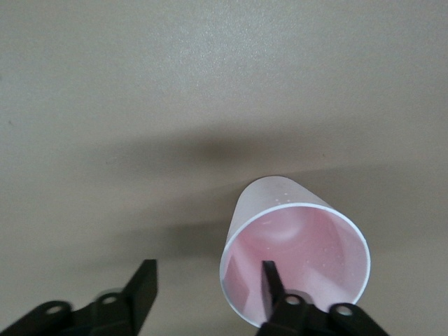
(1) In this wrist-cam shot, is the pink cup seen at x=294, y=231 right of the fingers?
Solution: yes
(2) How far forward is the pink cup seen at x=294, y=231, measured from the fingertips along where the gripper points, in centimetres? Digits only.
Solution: 4.6
